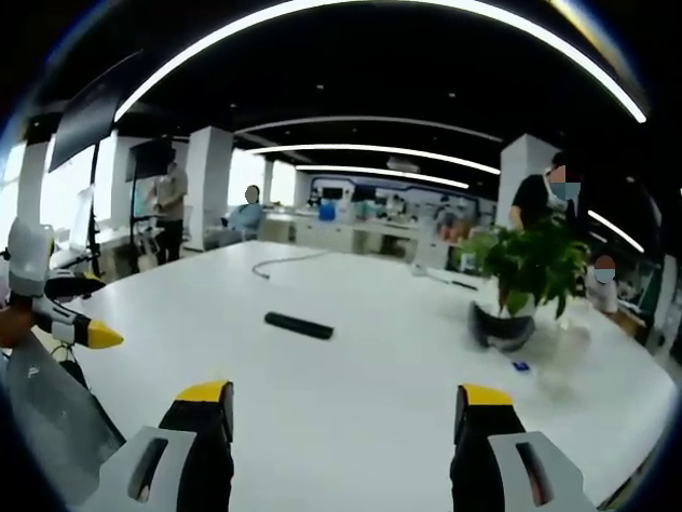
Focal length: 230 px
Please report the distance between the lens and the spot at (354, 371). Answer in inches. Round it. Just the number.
13
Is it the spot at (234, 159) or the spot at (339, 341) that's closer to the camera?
spot at (339, 341)
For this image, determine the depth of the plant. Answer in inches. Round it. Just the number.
14
